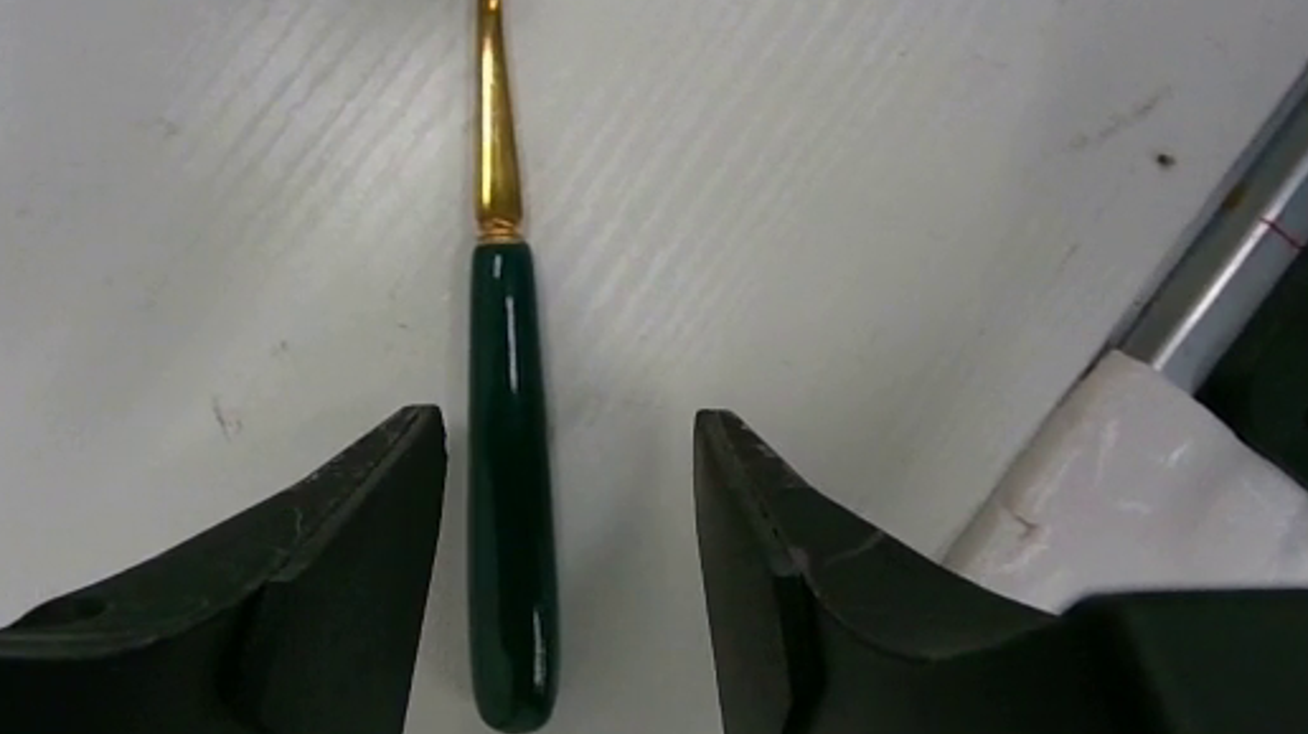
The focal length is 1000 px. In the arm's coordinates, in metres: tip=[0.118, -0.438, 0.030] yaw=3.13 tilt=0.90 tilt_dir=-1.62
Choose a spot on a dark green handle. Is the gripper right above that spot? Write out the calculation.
Dark green handle: at (516, 460)
Spot straight below the gripper: (581, 416)
Offset right in the image ≈ -0.011 m
Offset up in the image ≈ -0.006 m
Image right, in the arm's axes = (cos(yaw), sin(yaw)) = (cos(3.13), sin(3.13)) = (-1.000, 0.012)
Image up, in the arm's axes = (-sin(yaw), cos(yaw)) = (-0.012, -1.000)
Move = offset right × image right + offset up × image up = -0.011 × (-1.000, 0.012) + (-0.006) × (-0.012, -1.000) = (0.011, 0.006) m
Target = tip + move = (0.118, -0.438) + (0.011, 0.006) = (0.129, -0.432) m
Distance to move = √(0.011² + 0.006²) = 0.013 m
Lined up (within 0.02 m)? 0.013 < 0.02, so yes
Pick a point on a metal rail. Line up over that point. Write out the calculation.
Metal rail: at (1299, 176)
Spot straight below the gripper: (581, 416)
Offset right in the image ≈ 0.124 m
Offset up in the image ≈ 0.039 m
Image right, in the arm's axes = (cos(yaw), sin(yaw)) = (cos(3.13), sin(3.13)) = (-1.000, 0.012)
Image up, in the arm's axes = (-sin(yaw), cos(yaw)) = (-0.012, -1.000)
Move = offset right × image right + offset up × image up = 0.124 × (-1.000, 0.012) + 0.039 × (-0.012, -1.000) = (-0.124, -0.038) m
Target = tip + move = (0.118, -0.438) + (-0.124, -0.038) = (-0.006, -0.476) m
Distance to move = √((-0.124)² + (-0.038)²) = 0.130 m
Lined up before the move (within 0.02 m)? 0.130 ≥ 0.02, so no
